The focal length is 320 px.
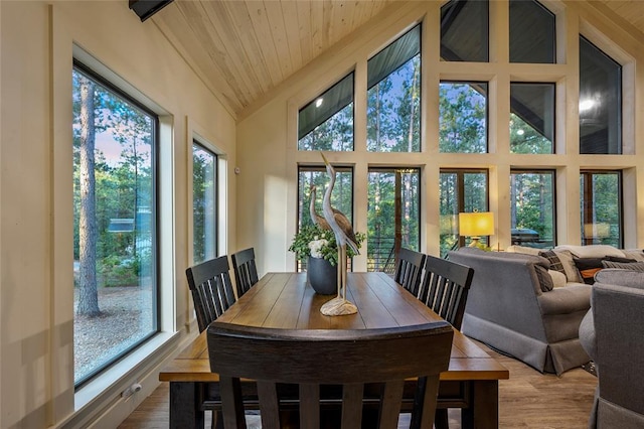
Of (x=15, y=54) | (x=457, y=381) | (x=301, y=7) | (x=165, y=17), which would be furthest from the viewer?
(x=301, y=7)

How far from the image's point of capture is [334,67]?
14.3ft

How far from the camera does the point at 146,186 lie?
237 cm

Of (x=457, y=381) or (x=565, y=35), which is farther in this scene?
(x=565, y=35)

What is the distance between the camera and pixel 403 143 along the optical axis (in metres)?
4.62

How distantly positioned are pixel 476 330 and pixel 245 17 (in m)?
3.59

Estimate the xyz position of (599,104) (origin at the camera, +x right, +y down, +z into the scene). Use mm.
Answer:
(4254, -1691, 4863)

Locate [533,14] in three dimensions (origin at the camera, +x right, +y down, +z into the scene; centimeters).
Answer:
(329, -310, 493)

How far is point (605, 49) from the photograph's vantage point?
484cm

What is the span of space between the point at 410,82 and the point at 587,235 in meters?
3.51

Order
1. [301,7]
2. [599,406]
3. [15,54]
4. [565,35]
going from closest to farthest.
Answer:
[15,54], [599,406], [301,7], [565,35]

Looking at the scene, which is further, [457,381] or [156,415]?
[156,415]

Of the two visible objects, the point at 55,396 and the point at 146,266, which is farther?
the point at 146,266

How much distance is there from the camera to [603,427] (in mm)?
1645

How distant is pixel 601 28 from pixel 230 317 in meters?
6.46

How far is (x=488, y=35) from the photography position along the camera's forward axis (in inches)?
189

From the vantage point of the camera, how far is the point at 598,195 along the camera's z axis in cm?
482

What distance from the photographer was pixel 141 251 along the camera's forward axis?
228 cm

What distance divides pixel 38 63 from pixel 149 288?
5.31 feet

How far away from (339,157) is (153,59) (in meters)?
2.64

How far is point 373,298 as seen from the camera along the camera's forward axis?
1.70 meters

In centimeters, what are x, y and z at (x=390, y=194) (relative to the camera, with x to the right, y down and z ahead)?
(101, -29, 462)

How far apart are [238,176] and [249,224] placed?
67cm
